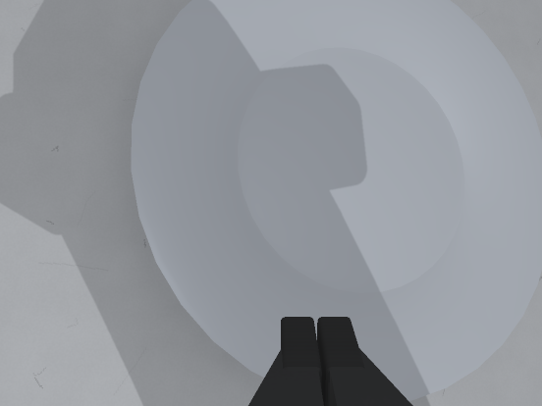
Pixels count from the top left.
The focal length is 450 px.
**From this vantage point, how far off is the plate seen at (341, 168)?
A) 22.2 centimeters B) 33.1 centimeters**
A

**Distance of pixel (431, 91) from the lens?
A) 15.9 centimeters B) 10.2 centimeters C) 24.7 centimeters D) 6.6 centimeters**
C

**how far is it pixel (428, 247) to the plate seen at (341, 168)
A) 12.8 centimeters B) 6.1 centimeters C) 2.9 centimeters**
B

